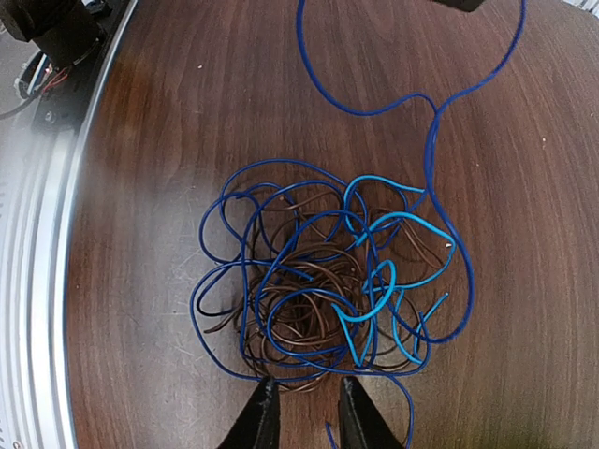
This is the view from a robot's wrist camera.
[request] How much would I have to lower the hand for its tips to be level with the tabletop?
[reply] 100 mm.
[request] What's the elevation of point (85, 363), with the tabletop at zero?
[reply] 0 mm.
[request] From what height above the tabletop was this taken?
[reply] 203 mm.
